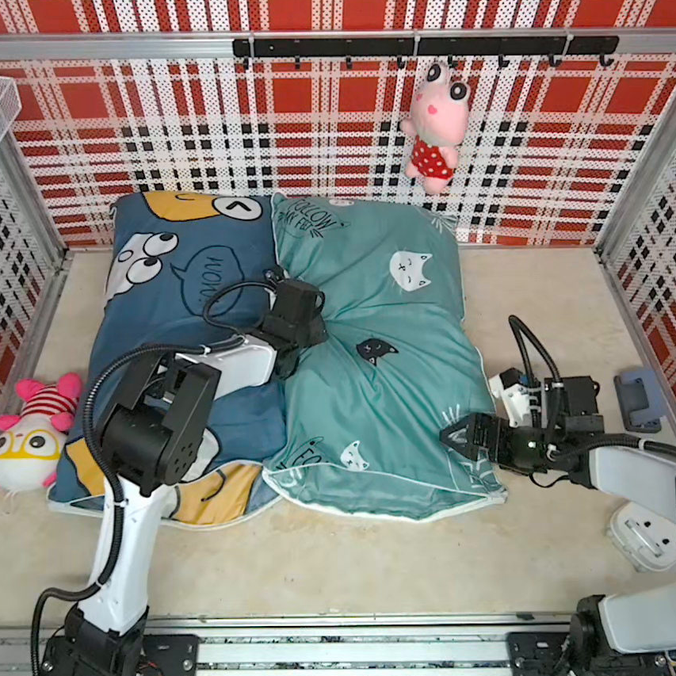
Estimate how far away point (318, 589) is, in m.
0.82
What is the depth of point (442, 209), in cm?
123.4
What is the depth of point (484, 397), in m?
0.92
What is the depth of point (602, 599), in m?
0.65
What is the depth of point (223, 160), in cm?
113.1
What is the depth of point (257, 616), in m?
0.81
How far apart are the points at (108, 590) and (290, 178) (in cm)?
80.4
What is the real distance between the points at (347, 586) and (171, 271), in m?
0.56
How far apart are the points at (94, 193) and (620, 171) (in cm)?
104.2
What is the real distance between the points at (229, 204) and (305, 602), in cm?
70.5
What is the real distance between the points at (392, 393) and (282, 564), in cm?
29.9
